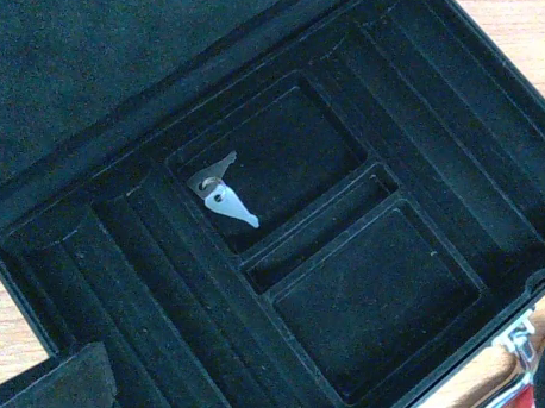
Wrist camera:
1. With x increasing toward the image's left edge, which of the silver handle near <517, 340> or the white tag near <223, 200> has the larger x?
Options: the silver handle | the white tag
the white tag
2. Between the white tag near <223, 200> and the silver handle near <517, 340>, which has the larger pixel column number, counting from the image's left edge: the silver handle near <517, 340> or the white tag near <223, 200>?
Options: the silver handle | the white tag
the silver handle
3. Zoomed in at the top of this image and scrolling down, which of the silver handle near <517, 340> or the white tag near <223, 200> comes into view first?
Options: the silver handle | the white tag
the white tag
